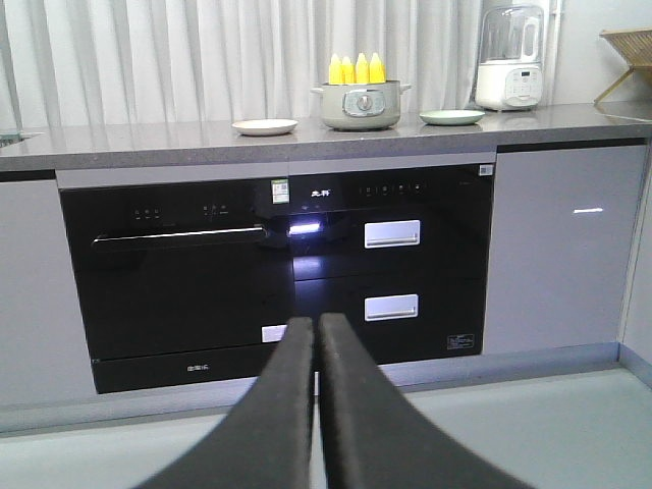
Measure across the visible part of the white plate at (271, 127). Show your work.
Actual size ≈ 18.0 cm
Endpoints: (232, 127), (294, 127)
Size in pixels = 294 - 232 = 62 px
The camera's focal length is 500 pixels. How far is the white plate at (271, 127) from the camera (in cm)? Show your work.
Distance from the camera = focal length * actual size / size in pixels = 500 * 18.0 / 62 = 145.2 cm
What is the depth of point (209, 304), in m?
1.44
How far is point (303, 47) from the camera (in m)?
1.86
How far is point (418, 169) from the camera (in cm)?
140.8
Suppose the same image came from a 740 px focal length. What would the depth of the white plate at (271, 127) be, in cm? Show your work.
Distance from the camera = focal length * actual size / size in pixels = 740 * 18.0 / 62 = 214.8 cm
